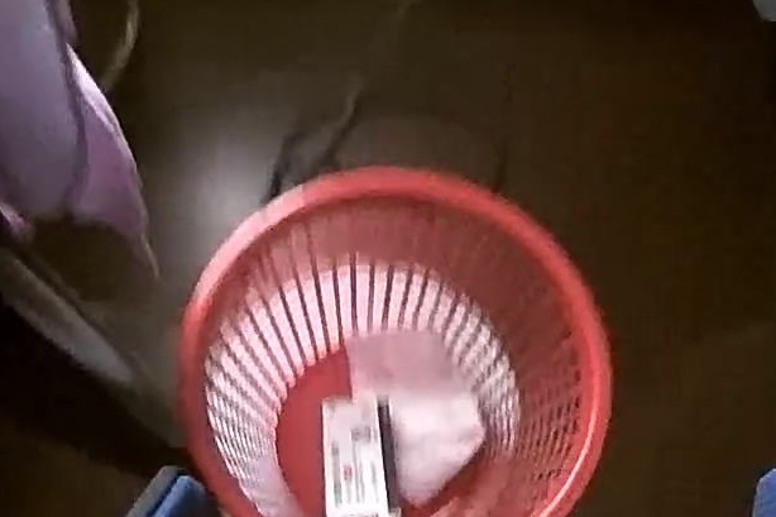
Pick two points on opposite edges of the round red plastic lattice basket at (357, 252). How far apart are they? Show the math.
Actual size ≈ 20.7 cm
Edge pixels: (180, 381), (611, 381)
Apparent size = 611 - 180 = 431 px
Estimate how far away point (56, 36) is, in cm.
18.4
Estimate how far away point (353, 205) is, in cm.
40.7
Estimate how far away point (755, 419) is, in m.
0.84
